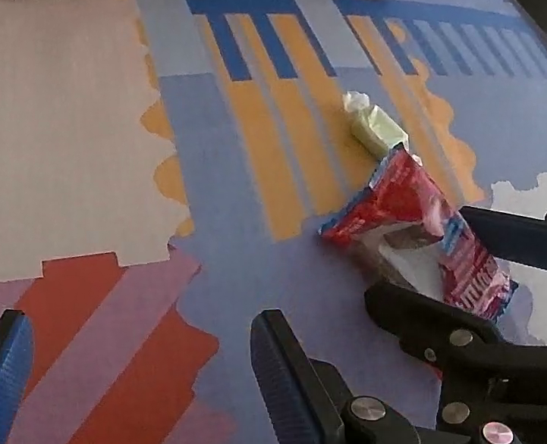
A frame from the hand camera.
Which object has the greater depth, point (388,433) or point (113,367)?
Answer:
point (113,367)
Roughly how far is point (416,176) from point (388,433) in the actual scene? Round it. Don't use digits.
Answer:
twelve centimetres
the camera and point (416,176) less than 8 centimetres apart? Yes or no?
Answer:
no
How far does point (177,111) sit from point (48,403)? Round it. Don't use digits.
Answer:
twelve centimetres
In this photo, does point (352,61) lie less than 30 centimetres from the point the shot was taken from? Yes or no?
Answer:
yes
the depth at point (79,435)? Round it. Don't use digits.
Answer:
twelve centimetres
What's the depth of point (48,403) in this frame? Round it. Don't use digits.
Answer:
twelve centimetres
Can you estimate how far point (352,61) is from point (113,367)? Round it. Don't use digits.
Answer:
eighteen centimetres
